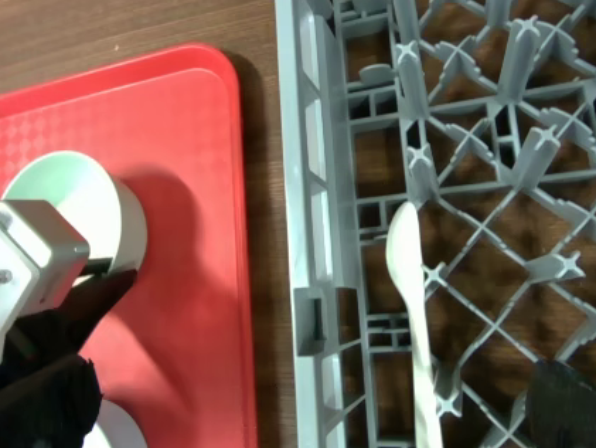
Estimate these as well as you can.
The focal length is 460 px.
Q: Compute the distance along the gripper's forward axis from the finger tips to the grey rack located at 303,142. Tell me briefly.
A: About 14.3 cm along the axis.
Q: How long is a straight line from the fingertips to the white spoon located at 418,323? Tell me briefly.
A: 15.8 cm, roughly.
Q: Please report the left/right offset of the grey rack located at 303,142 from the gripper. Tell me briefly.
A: About 0.4 cm to the left, I think.
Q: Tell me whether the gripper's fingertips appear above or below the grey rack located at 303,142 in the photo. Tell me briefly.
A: In the photo, the gripper's fingertips are below the grey rack located at 303,142.
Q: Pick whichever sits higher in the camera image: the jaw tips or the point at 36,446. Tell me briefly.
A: In the camera image, the jaw tips appear higher than the point at 36,446.
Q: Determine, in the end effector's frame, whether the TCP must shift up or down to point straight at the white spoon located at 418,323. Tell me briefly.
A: Move down.
